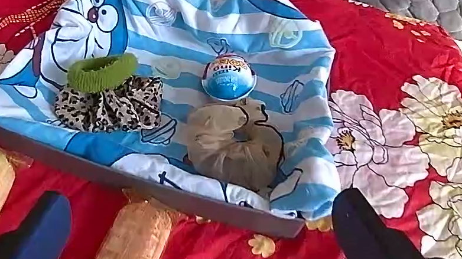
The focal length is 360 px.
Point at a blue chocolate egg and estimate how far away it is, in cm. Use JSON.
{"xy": [230, 77], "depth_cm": 33.7}
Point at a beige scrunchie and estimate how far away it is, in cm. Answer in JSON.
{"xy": [234, 144], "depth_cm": 30.3}
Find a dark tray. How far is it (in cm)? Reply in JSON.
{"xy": [87, 167], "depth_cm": 28.6}
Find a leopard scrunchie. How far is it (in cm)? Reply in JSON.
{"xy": [109, 107], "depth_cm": 32.8}
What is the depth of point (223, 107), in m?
0.309
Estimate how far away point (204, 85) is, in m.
0.357
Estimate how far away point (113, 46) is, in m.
0.434
